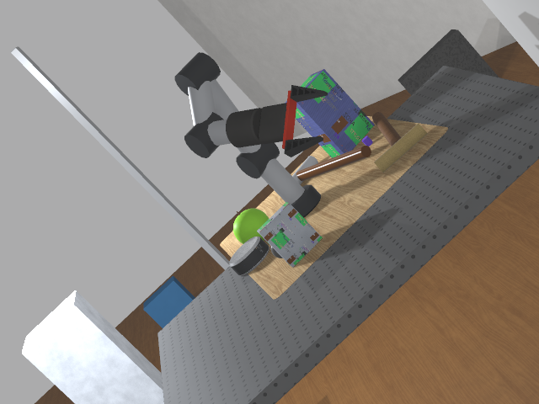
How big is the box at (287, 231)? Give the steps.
Real span ≈ 9.6 cm
Edge pixels: (271, 216), (308, 252)
Apparent span = √((308 − 271)² + (252 − 216)²) = 52 px
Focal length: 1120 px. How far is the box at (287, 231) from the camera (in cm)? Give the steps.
Distance = focal length × real span / apparent span = 1120 × 9.6 / 52 = 206.8 cm
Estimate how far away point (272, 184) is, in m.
2.255
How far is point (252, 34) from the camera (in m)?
6.715
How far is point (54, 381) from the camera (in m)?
3.420
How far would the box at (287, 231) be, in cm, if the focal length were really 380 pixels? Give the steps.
Distance = focal length × real span / apparent span = 380 × 9.6 / 52 = 70.2 cm
